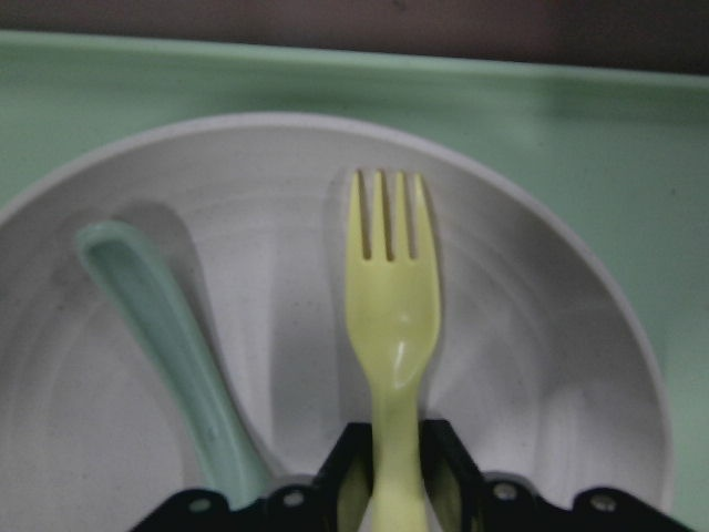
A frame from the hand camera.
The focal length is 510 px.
Operator: Any idea how far pixel (638, 207) is from pixel (363, 494)? I need it in m. Number only.
Robot: 0.109
Operator: Where along the depth axis is pixel (111, 358), counting from the camera? I need it in m. Number only.
Robot: 0.143
Operator: Does pixel (559, 279) or pixel (191, 461) sit farther from the camera?
Robot: pixel (191, 461)
Operator: What depth would a depth sensor at the camera report for pixel (363, 494)? I need it in m. Number only.
Robot: 0.135
Operator: Estimate the distance from the camera to pixel (224, 330). I need it in m. Number only.
Robot: 0.142
Operator: How far off is pixel (191, 461) from pixel (559, 279)? I need it in m. Number only.
Robot: 0.115
